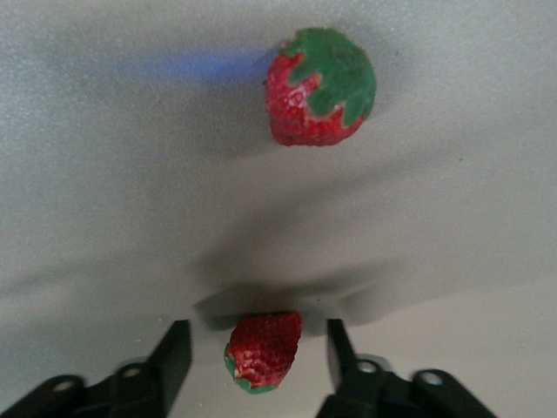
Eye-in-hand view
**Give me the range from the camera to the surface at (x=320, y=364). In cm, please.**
It's 18.0 cm away.

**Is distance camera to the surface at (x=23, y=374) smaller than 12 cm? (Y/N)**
N

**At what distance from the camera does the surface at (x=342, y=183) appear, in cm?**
Its depth is about 12.8 cm.

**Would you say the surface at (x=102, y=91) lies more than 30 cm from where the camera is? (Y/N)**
N

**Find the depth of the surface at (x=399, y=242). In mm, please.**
About 142 mm from the camera.

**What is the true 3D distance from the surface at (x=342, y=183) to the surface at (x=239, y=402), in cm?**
Roughly 14.8 cm.

